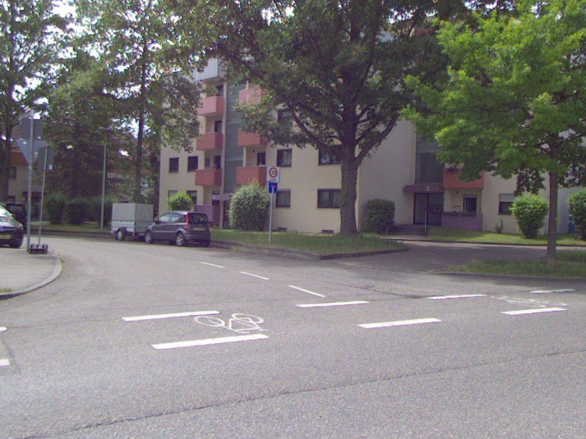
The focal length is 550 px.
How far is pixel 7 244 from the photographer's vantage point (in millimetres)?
15949

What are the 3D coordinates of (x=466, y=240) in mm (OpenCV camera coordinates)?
(8664, 986, 28199)

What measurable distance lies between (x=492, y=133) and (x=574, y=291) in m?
4.63

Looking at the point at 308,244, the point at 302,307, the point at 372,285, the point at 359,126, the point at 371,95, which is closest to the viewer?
the point at 302,307

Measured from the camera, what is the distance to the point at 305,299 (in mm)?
9626

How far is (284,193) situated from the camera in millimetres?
38131

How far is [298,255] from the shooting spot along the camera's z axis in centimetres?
1801

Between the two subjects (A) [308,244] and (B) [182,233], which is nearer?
(A) [308,244]

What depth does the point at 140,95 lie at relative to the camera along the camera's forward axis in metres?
28.5

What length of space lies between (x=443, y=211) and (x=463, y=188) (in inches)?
81.1

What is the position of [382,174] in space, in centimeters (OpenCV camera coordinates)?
(573, -282, 3594)

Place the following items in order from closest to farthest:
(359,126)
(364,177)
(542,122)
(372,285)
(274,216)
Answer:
(372,285)
(542,122)
(359,126)
(364,177)
(274,216)

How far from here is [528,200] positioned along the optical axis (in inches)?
1197

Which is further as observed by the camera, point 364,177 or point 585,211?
point 364,177

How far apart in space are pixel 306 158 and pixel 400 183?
262 inches

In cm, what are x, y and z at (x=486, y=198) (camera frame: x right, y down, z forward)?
(1195, -127, 3491)

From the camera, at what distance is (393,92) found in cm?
2086

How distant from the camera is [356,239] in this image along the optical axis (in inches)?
923

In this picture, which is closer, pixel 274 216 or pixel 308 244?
pixel 308 244

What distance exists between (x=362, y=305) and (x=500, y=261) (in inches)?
359

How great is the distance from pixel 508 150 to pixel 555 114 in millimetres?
1340

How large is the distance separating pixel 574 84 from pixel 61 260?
14100 millimetres

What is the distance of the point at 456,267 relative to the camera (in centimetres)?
1530
